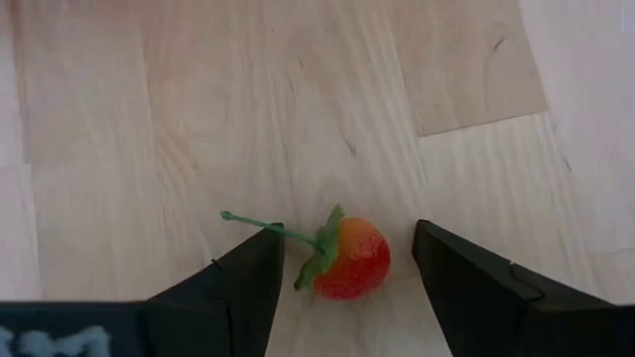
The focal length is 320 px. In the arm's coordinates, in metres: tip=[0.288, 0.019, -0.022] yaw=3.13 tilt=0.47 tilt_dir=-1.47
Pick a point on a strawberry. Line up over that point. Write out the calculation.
Strawberry: pixel (344, 269)
Where the gripper would land: (350, 234)
Error right in the picture ~ -0.002 m
Error up in the picture ~ -0.010 m
Picture right, in the arm's axes = (cos(yaw), sin(yaw)) = (cos(3.13), sin(3.13)) = (-1.000, 0.012)
Picture up, in the arm's axes = (-sin(yaw), cos(yaw)) = (-0.012, -1.000)
Move = error right * picture right + error up * picture up = -0.002 * (-1.000, 0.012) + (-0.010) * (-0.012, -1.000) = (0.002, 0.010) m
Goal = tip + move = (0.288, 0.019) + (0.002, 0.010) = (0.290, 0.029) m
Distance to move = sqrt(0.002**2 + 0.010**2) = 0.010 m
Lined up before moving (within 0.02 m)? 0.010 < 0.02, so yes
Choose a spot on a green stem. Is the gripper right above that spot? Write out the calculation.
Green stem: pixel (228, 216)
Where the gripper would land: (350, 234)
Error right in the picture ~ -0.040 m
Error up in the picture ~ 0.006 m
Picture right, in the arm's axes = (cos(yaw), sin(yaw)) = (cos(3.13), sin(3.13)) = (-1.000, 0.012)
Picture up, in the arm's axes = (-sin(yaw), cos(yaw)) = (-0.012, -1.000)
Move = error right * picture right + error up * picture up = -0.040 * (-1.000, 0.012) + 0.006 * (-0.012, -1.000) = (0.040, -0.006) m
Goal = tip + move = (0.288, 0.019) + (0.040, -0.006) = (0.328, 0.013) m
Distance to move = sqrt(0.040**2 + (-0.006)**2) = 0.040 m
Lined up (within 0.02 m)? 0.040 >= 0.02, so no
